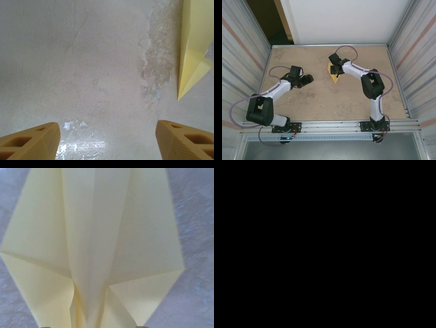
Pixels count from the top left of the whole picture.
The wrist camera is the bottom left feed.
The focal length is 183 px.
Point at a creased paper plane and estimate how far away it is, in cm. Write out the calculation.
Location: (89, 252)
Endpoints: (9, 270), (182, 270)
Apparent span = 182 - 9 = 173 px
Actual span: about 14.3 cm
Depth = focal length * actual span / apparent span = 183 * 14.3 / 173 = 15.1 cm
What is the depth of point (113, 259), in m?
0.15
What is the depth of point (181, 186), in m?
0.14
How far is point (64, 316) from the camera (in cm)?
14.3
